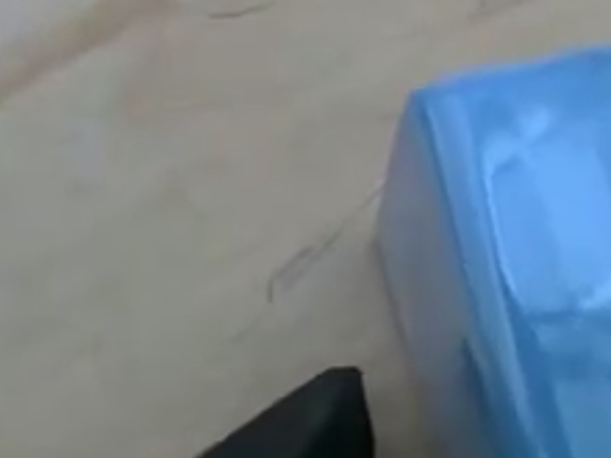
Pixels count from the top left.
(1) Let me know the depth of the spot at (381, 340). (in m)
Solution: 0.112 m.
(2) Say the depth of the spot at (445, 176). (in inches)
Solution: 2.9 in.
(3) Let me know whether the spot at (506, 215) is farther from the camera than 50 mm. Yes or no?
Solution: Yes.
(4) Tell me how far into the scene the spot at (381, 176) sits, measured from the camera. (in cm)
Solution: 11.7 cm.
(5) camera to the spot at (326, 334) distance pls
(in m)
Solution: 0.112 m.
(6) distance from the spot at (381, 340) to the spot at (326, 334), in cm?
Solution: 0.7 cm.
